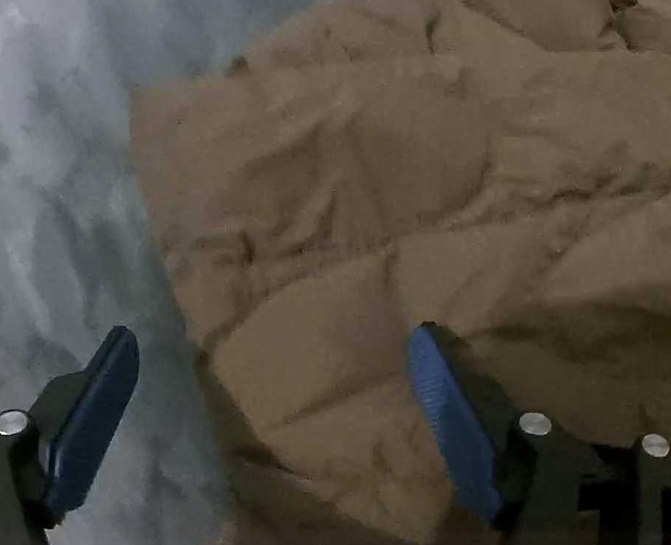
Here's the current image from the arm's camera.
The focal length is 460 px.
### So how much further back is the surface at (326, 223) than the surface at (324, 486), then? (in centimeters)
3.0 centimeters.

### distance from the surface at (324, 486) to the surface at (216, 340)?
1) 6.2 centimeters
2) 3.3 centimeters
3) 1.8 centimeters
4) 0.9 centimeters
1

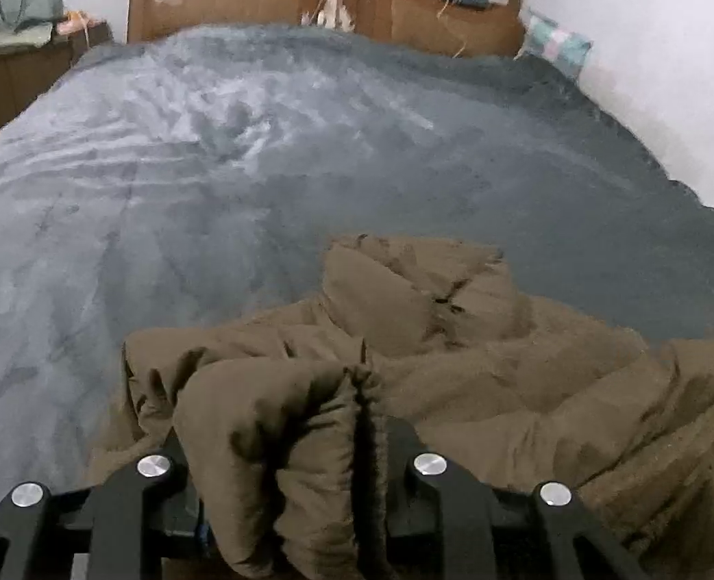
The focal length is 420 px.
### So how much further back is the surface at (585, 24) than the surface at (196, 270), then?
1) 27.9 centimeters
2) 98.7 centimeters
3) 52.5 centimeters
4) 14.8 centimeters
2

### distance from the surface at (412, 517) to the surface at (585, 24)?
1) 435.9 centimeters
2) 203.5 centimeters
2

